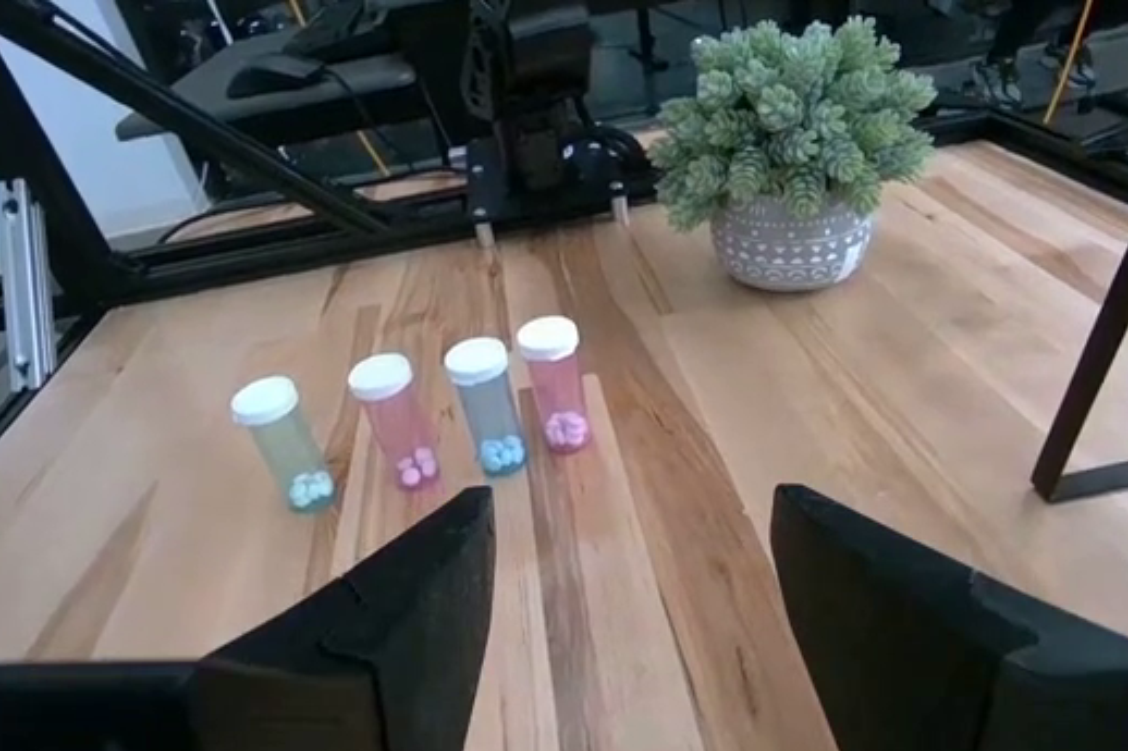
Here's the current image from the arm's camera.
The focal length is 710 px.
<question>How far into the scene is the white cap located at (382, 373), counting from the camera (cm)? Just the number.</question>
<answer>30.3</answer>
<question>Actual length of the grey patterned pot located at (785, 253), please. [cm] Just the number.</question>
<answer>8.5</answer>
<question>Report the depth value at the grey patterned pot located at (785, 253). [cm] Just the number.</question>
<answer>39.3</answer>
